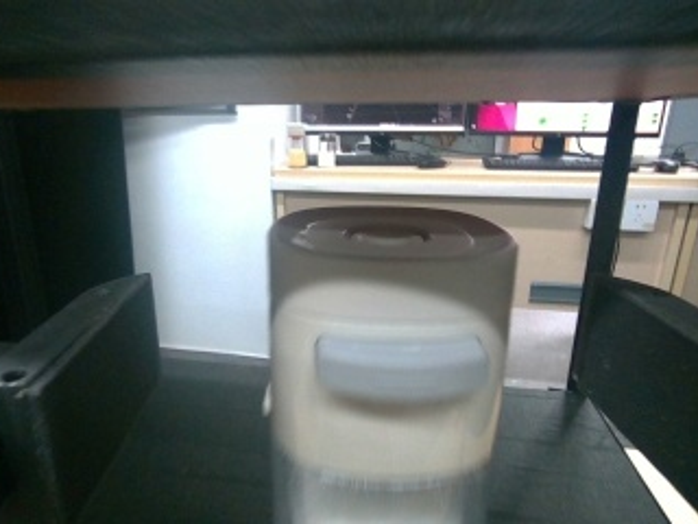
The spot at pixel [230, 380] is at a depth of 0.57 m.
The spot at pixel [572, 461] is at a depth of 0.43 m.
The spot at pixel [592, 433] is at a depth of 0.47 m.
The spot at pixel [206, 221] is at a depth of 1.56 m.
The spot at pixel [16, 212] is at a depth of 1.29 m.
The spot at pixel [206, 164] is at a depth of 1.50 m.
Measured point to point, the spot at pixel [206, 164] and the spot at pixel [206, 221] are 0.19 m apart.
